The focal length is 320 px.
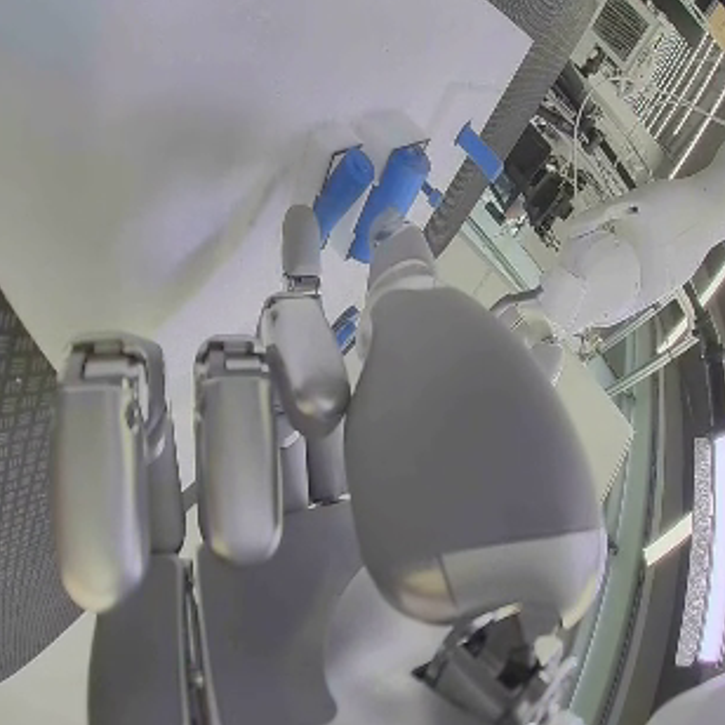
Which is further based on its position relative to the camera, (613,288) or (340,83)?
(613,288)

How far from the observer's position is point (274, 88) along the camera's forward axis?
83 mm

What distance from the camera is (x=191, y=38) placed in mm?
53

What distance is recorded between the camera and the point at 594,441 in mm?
1227

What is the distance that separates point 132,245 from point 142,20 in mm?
56

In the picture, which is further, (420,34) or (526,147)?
(526,147)

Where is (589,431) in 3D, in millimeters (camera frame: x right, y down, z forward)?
(1029, 281, 1230)

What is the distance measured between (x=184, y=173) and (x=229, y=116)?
20 millimetres

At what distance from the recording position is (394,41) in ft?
0.34

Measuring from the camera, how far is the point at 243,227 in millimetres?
120

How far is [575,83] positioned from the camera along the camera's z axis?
0.49 m

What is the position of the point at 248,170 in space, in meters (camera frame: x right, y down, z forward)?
(-0.041, -0.054, 0.100)

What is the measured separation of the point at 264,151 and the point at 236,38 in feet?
0.13

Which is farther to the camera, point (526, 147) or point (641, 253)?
point (526, 147)

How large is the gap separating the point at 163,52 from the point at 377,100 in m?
0.10

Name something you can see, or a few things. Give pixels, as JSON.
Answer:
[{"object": "tall blue block", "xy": [349, 189]}]

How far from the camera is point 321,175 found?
119 mm

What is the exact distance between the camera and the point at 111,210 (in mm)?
68
